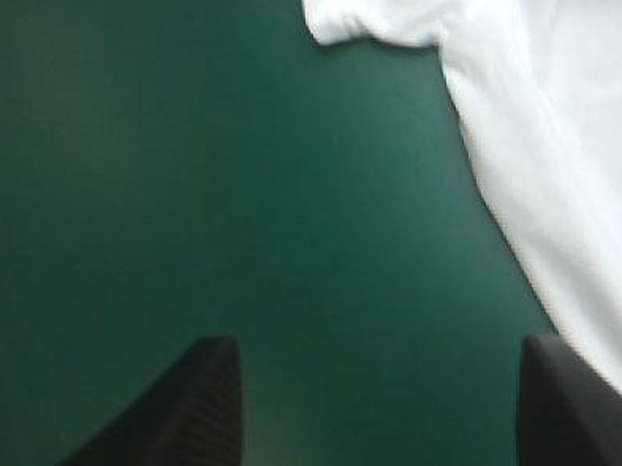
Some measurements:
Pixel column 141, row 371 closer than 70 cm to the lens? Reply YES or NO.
YES.
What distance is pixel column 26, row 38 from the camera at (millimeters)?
417 mm.
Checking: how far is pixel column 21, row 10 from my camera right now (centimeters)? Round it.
42 cm.
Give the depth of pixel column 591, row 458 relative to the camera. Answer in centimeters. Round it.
9 cm.
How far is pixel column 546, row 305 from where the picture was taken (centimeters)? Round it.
33 cm.
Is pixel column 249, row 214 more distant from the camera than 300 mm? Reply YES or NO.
YES.
